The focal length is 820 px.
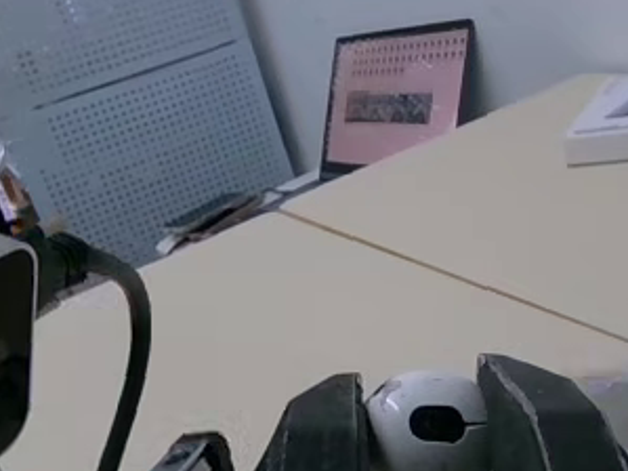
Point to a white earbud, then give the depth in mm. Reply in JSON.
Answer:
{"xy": [427, 427], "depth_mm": 91}

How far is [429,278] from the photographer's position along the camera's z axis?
0.542 metres

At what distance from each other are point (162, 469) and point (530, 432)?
12.1 cm

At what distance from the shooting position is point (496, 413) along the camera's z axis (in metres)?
0.086

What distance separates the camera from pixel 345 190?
0.761 meters

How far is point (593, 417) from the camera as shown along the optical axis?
7.5cm

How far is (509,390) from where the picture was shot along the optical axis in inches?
3.23

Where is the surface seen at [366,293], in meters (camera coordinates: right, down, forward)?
(0.035, 0.039, 0.546)

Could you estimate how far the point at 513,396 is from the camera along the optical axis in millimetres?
81

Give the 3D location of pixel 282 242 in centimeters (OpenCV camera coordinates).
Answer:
(-2.6, 0.7, 68.5)

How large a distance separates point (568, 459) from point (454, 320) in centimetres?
41.7

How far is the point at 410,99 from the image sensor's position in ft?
3.632

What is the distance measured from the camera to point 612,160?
0.663m
